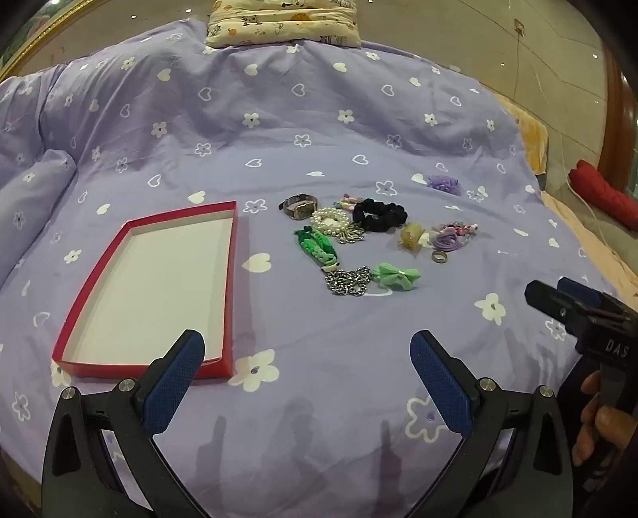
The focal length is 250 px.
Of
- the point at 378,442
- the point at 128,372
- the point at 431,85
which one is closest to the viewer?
the point at 378,442

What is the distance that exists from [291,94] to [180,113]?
11.36 inches

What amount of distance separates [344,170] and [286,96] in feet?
0.89

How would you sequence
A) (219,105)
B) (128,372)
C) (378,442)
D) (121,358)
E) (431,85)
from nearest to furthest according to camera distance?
1. (378,442)
2. (128,372)
3. (121,358)
4. (219,105)
5. (431,85)

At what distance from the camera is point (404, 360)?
6.97 inches

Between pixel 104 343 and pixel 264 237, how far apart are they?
25.2 centimetres

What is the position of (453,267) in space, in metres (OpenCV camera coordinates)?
(0.190, 0.007, 0.283)

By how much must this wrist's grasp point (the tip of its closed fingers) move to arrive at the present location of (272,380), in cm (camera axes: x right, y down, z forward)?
(-2.6, 5.2, 3.4)

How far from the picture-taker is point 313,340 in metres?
0.20

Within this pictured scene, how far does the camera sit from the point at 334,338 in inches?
7.79

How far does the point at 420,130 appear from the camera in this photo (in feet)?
1.80

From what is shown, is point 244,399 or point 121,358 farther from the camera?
point 121,358

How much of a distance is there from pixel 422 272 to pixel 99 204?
667mm

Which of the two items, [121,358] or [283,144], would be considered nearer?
[121,358]

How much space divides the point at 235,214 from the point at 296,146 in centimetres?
30.4

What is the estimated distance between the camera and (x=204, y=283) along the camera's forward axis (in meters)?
0.27

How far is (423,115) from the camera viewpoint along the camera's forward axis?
0.54 m

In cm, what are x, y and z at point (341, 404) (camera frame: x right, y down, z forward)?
(2.4, 9.9, 15.1)

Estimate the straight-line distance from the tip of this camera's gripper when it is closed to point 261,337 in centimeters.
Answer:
9.7

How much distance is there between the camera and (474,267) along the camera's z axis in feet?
0.91

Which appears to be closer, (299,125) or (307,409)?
(307,409)

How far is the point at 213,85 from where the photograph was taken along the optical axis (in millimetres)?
462

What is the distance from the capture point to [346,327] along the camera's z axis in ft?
0.69

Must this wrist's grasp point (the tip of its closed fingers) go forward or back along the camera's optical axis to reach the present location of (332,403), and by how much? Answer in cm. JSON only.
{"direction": "forward", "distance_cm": 2.0}

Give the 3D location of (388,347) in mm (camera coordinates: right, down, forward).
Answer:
(66, 70, 188)

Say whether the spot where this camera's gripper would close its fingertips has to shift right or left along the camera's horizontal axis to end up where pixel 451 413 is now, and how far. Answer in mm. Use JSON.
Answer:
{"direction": "right", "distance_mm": 50}

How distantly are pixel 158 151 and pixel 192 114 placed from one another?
0.403 ft
